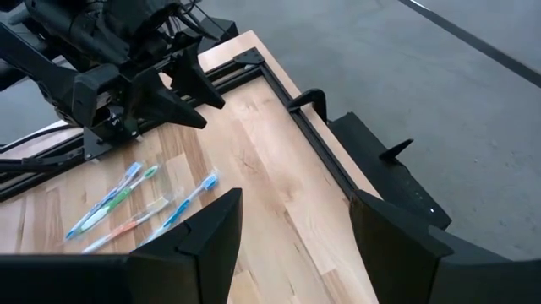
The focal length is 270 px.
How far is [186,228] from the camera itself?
0.237 ft

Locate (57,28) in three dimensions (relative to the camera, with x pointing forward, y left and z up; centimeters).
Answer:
(26.6, 20.9, 12.2)

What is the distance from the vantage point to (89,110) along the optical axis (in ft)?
0.74

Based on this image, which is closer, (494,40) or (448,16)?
(494,40)

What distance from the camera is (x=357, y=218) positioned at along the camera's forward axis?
0.10 meters

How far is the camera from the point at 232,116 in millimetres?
586

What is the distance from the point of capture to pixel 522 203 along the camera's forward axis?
1167 millimetres

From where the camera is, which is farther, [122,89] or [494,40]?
[494,40]

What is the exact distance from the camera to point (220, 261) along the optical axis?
0.253ft

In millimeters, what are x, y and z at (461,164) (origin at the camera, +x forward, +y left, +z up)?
(1310, -918, -55)

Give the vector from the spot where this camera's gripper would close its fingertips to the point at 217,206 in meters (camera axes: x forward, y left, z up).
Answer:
(-0.022, 0.027, 0.001)

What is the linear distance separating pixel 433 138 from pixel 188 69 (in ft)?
4.72

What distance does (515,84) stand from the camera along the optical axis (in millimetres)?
1487

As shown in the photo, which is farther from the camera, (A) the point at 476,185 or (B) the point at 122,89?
(A) the point at 476,185

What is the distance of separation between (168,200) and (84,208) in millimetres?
182

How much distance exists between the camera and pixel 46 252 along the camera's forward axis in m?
0.50

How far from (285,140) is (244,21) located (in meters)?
2.12

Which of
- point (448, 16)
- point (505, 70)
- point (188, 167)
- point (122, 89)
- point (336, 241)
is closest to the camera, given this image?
point (122, 89)

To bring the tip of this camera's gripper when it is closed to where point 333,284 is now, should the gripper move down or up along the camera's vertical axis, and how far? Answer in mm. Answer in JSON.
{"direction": "down", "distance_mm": 166}

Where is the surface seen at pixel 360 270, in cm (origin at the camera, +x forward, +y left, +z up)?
(38.5, -12.7, -16.6)

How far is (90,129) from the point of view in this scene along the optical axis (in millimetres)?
572

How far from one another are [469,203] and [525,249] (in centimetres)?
23.8

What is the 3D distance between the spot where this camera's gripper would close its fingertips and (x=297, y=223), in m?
0.34

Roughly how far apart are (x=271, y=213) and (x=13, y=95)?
9.673ft

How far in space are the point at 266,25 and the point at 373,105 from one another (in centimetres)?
117.7

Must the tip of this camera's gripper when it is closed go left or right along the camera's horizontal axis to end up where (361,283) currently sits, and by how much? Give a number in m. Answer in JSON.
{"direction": "right", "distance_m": 0.115}

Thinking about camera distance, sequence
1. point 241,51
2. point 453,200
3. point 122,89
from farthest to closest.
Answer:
1. point 453,200
2. point 241,51
3. point 122,89
